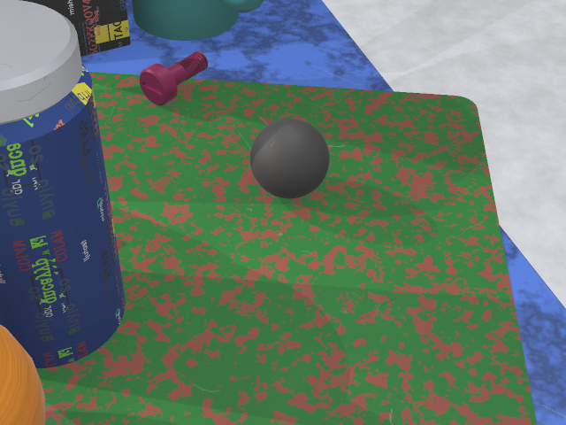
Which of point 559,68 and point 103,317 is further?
point 559,68

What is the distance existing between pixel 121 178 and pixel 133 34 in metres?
0.148

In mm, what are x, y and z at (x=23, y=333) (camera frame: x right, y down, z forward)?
(-99, 46, 306)

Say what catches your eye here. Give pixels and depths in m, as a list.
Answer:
- bolt (167, 80): 0.455 m

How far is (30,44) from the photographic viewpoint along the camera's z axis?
0.255 meters

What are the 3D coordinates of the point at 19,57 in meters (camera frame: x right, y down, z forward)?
(-0.081, -0.048, 0.249)

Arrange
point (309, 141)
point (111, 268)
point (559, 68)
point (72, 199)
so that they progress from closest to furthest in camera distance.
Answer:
point (72, 199), point (111, 268), point (309, 141), point (559, 68)

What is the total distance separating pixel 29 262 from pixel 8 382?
4.6cm

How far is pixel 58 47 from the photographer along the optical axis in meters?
0.254

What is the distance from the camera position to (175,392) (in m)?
0.322

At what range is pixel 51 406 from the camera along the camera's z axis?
12.41 inches

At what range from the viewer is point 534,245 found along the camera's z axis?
1272 millimetres

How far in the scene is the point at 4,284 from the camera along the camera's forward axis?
289 mm

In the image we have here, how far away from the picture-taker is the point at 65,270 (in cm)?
29.2

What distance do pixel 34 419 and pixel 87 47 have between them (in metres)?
0.298

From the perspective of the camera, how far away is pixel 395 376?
0.331m

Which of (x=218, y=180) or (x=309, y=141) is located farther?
(x=218, y=180)

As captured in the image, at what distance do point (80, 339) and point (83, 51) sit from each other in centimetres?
24.3
